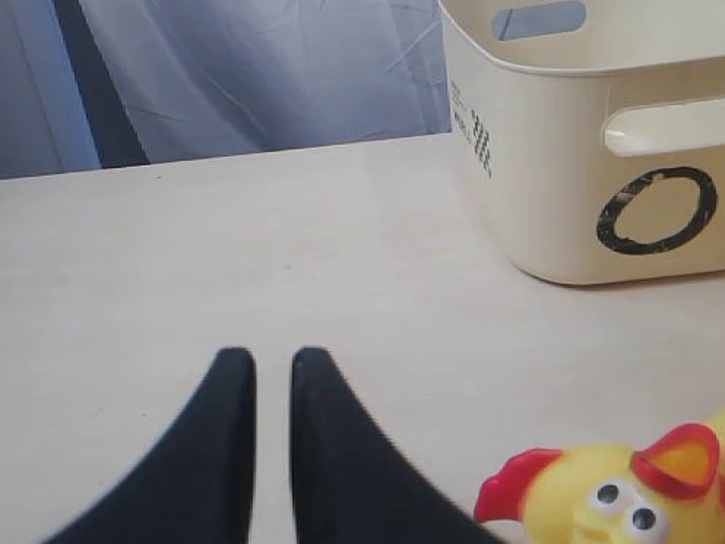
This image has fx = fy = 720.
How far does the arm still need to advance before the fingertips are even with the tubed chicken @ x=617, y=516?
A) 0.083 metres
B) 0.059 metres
A
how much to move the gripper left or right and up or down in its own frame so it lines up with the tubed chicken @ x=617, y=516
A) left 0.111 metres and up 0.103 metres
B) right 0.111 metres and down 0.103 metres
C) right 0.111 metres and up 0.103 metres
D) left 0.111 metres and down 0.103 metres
B
